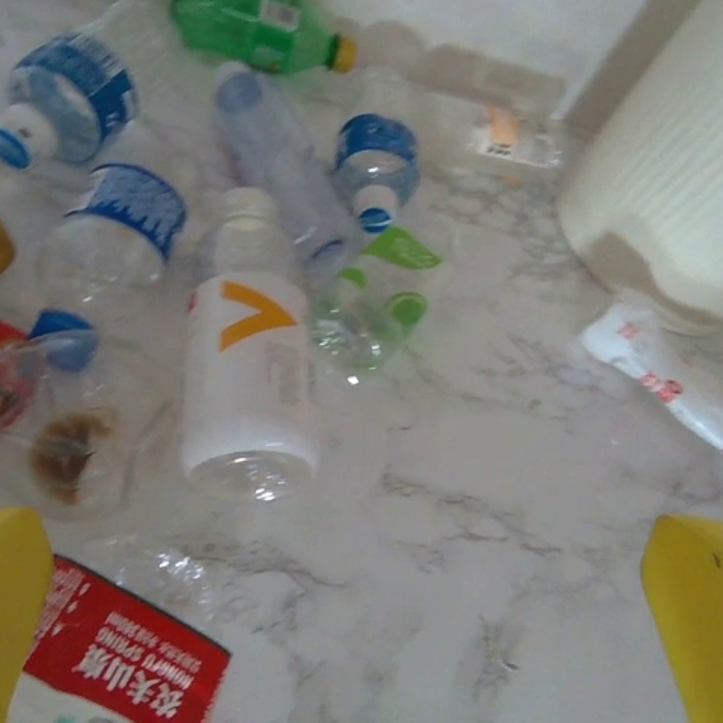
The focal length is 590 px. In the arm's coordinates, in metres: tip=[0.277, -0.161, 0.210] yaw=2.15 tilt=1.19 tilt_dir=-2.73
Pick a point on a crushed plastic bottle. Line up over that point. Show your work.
Crushed plastic bottle: at (267, 136)
Where the gripper would land: (157, 688)
Error right in the picture ≈ 0.003 m
Error up in the picture ≈ 0.343 m
Picture right, in the arm's axes = (cos(yaw), sin(yaw)) = (cos(2.15), sin(2.15)) = (-0.547, 0.837)
Picture up, in the arm's axes = (-sin(yaw), cos(yaw)) = (-0.837, -0.547)
Move = error right * picture right + error up * picture up = 0.003 * (-0.547, 0.837) + 0.343 * (-0.837, -0.547) = (-0.289, -0.185) m
Target = tip + move = (0.277, -0.161) + (-0.289, -0.185) = (-0.012, -0.346) m
Distance to move = sqrt((-0.289)^2 + (-0.185)^2) = 0.343 m
Lined up to begin with (within 0.02 m)? 0.343 >= 0.02, so no
